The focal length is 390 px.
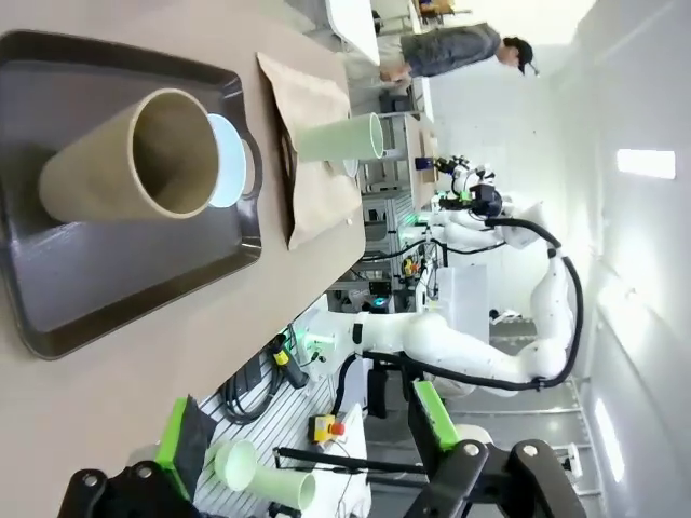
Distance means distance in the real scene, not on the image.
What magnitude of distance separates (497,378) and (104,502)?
40.06 inches

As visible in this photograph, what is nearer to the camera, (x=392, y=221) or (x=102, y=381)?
(x=102, y=381)

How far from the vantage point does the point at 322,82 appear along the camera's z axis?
2.899ft

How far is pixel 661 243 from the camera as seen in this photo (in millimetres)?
2083

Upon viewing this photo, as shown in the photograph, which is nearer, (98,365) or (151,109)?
(151,109)

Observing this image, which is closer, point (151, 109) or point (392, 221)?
point (151, 109)

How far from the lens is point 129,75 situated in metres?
0.36

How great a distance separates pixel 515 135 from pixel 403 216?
9.143 ft

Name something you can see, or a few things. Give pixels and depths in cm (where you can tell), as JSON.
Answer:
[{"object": "tan-brown tumbler", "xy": [141, 157]}, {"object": "light blue bowl", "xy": [229, 161]}, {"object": "dark brown tray", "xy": [107, 281], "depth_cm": 35.0}]

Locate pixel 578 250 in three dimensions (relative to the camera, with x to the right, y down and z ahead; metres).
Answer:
(2.844, -0.203, 4.027)

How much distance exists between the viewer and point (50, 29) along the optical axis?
0.824 feet

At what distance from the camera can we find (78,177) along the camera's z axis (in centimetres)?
22.7

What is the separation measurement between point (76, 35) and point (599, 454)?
163.25 inches

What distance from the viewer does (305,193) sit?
2.513 ft

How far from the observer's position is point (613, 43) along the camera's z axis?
7.345 ft

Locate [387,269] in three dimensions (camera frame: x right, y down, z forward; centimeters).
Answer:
(37.3, 0.8, 290.3)

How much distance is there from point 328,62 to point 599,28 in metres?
3.17

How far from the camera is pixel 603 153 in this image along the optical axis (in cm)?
302.2
